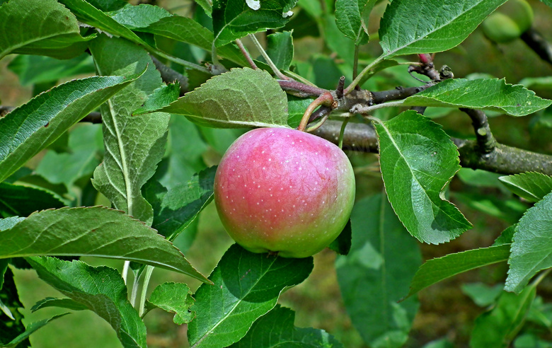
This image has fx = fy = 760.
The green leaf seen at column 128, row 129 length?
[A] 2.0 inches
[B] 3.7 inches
B
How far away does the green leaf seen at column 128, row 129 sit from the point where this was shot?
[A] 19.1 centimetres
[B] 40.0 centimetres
B
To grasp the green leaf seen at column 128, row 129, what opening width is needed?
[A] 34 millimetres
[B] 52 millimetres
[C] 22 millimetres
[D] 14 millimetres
A
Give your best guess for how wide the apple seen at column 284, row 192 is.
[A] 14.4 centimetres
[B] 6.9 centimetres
B
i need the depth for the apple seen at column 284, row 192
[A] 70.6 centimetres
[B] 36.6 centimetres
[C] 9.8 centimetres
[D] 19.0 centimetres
B
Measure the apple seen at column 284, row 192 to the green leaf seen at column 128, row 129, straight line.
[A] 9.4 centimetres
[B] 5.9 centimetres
A
